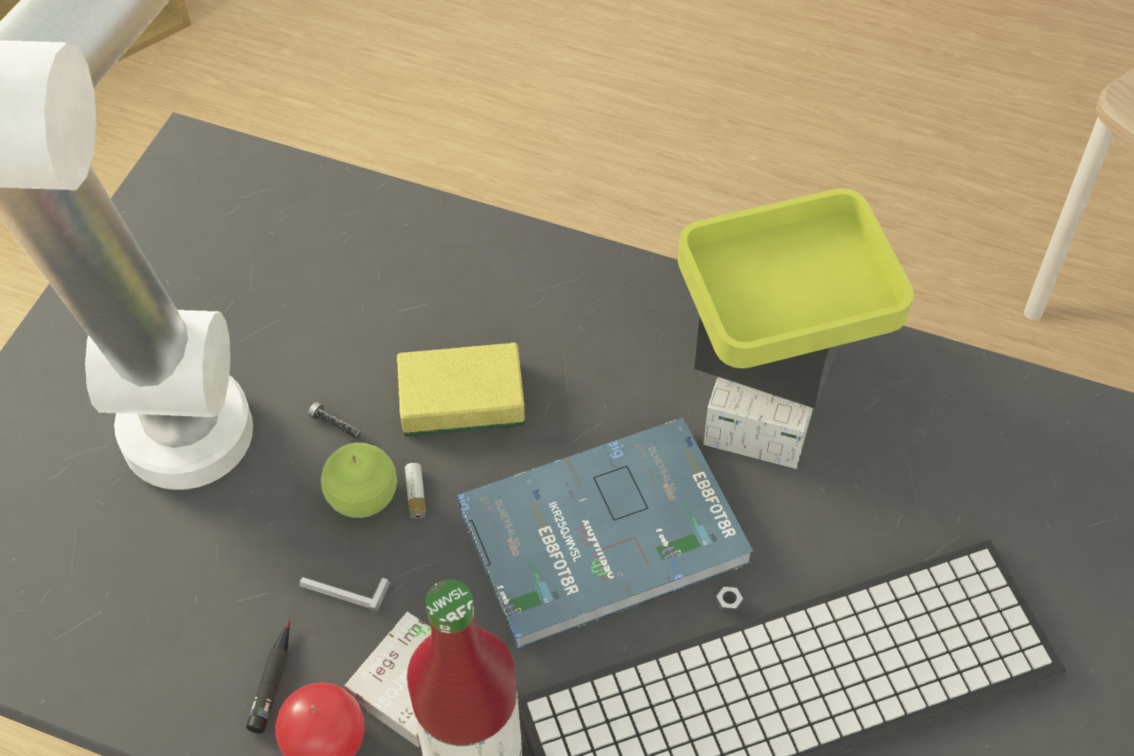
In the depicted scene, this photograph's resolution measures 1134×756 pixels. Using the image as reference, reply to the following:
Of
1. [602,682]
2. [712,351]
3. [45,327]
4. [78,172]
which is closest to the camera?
[78,172]

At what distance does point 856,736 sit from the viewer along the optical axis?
1260 mm

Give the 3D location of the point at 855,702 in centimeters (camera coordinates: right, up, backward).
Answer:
(23.2, -26.2, -127.3)

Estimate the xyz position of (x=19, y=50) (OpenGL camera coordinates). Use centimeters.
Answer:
(-32.9, 19.7, -94.9)

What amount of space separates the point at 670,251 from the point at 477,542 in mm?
1245

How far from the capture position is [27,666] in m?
1.316

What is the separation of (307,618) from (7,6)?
1805mm

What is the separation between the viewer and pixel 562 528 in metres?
1.360

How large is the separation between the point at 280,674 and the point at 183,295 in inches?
16.70

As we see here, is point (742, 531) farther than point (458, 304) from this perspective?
No

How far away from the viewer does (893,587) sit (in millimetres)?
1331

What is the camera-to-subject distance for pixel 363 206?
62.90 inches

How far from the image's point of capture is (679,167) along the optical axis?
2.627 m

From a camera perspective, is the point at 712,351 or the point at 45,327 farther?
the point at 45,327

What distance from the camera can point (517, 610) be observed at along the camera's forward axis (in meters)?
1.317

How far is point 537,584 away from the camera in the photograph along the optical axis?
1.330 metres

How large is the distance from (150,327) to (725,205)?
149.3 centimetres
